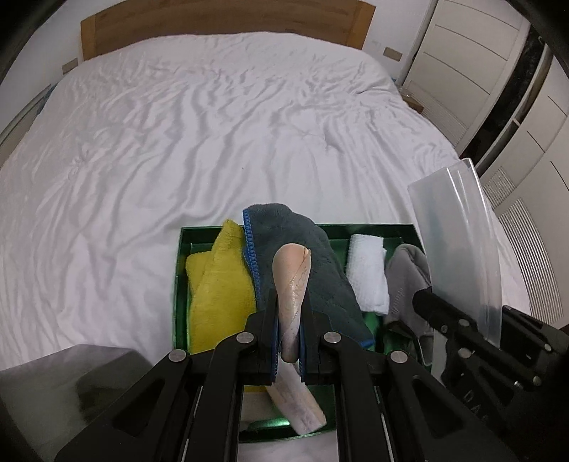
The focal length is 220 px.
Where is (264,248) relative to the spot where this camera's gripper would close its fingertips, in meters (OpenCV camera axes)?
(-0.017, -0.027, 0.060)

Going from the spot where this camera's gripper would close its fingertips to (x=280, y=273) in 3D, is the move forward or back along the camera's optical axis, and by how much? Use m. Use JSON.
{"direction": "back", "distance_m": 0.020}

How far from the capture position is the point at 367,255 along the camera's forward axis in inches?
9.02

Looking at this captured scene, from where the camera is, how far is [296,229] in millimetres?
192

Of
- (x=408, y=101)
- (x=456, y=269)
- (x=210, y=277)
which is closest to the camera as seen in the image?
(x=456, y=269)

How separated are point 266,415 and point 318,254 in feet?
0.473

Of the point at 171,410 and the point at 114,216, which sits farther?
the point at 114,216

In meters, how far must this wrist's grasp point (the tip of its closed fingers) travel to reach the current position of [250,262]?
0.072

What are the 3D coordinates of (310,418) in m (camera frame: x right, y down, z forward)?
(0.019, 0.131, 0.121)

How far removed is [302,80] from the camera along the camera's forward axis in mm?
538

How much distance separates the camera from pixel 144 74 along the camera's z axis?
47.9 cm

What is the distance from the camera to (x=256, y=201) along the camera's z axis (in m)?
0.262

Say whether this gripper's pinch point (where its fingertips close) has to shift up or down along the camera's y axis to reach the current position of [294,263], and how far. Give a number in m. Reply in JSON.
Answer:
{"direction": "up", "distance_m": 0.022}

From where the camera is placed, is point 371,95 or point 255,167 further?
point 371,95

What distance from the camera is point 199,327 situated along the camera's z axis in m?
0.161

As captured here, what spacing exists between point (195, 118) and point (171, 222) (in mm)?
244

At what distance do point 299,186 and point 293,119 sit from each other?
18.6 centimetres

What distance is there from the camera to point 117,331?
161 millimetres

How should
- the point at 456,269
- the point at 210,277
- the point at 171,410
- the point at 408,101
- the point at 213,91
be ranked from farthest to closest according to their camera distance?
the point at 408,101
the point at 213,91
the point at 210,277
the point at 456,269
the point at 171,410

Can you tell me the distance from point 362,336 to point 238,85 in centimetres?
59.0

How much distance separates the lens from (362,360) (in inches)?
2.46

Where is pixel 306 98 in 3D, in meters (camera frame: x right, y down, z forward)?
(0.056, -0.344, 0.458)

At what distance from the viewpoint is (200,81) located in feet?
1.497

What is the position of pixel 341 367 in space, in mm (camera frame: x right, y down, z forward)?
(19, 41, 60)

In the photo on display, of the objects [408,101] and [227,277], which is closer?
[227,277]

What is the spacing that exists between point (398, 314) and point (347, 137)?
335 millimetres

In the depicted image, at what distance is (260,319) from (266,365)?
0.027 meters
